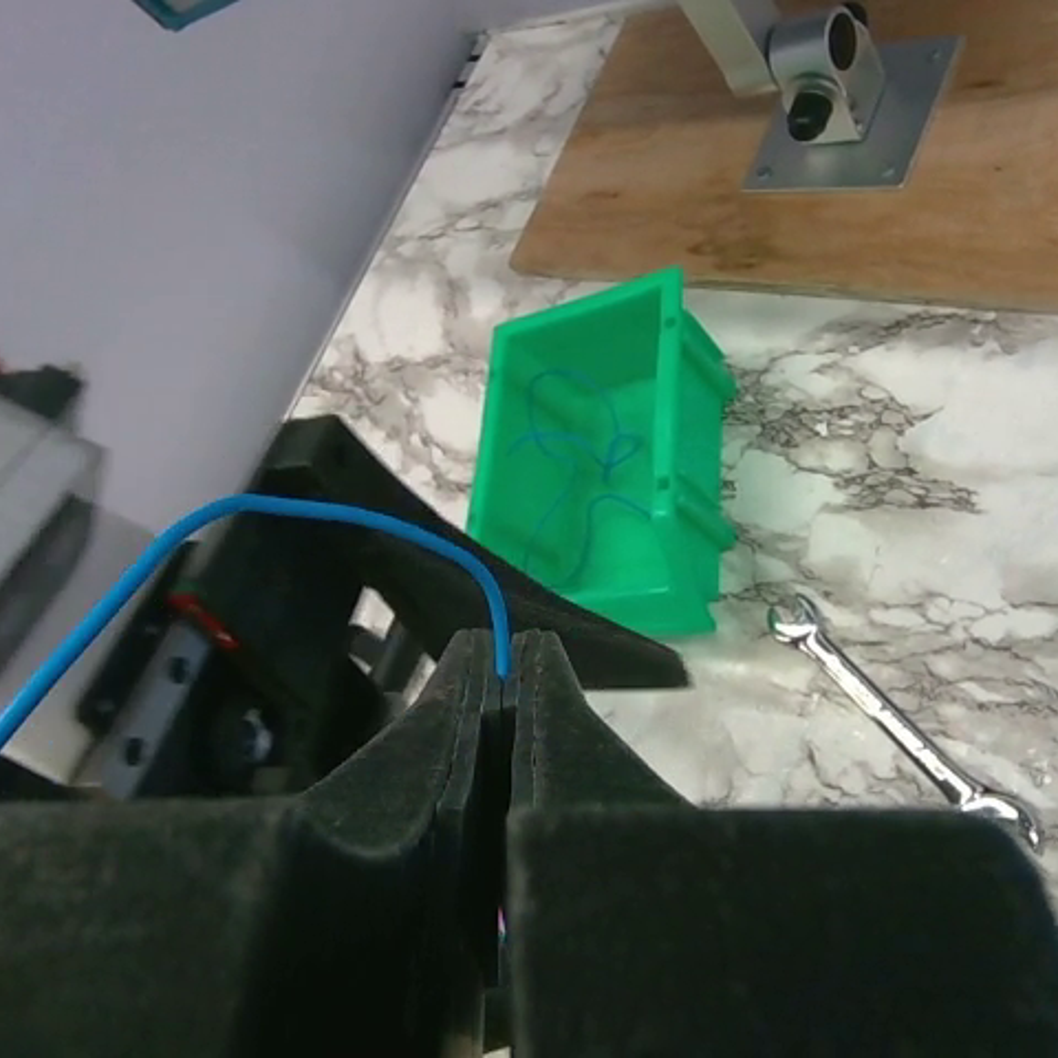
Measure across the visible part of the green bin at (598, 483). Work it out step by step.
Actual span ≈ 12.8 cm
Edges: (481, 452), (719, 452)
Span in the image = 719 - 481 = 238 px
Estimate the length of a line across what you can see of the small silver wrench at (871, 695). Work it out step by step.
Actual span ≈ 14.9 cm
Edges: (779, 606), (1035, 852)
Span in the image = sqrt((1035 - 779)^2 + (852 - 606)^2) = 355 px
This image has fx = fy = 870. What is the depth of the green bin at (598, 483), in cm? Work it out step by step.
Distance = focal length * actual span / span in the image = 870 * 12.8 / 238 = 46.8 cm
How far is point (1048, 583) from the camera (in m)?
0.365
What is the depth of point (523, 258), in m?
0.621
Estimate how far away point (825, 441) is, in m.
0.447
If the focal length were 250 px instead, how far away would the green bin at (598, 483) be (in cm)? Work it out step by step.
Distance = focal length * actual span / span in the image = 250 * 12.8 / 238 = 13.4 cm
